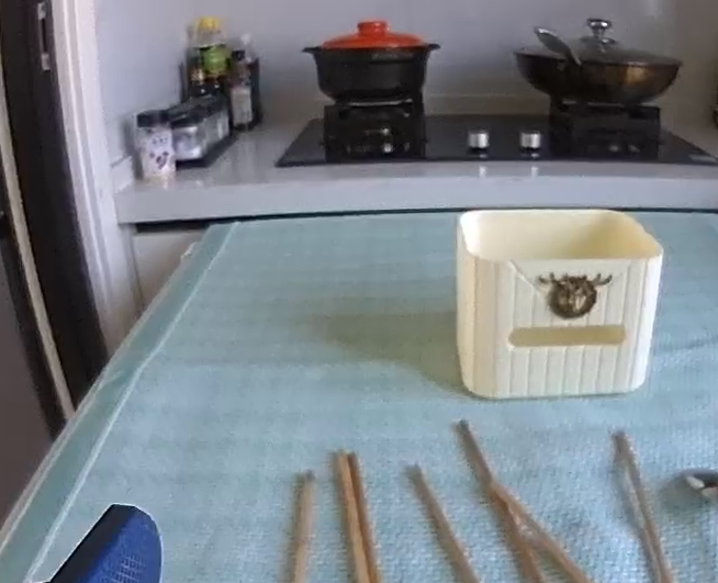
[request] From the viewpoint of this shot, is the spot at pixel (134, 57) under 1600 millimeters away?
A: No
B: Yes
[reply] B
[request] Depth to the cream holder box near (561, 303), please.
A: 283 millimeters
B: 505 millimeters
C: 899 millimeters
[reply] B
[request] How much is the distance from the wok near (599, 67) to the cream holder box near (561, 303)?
A: 1183 millimeters
B: 707 millimeters
C: 1979 millimeters
D: 3310 millimeters
[reply] B
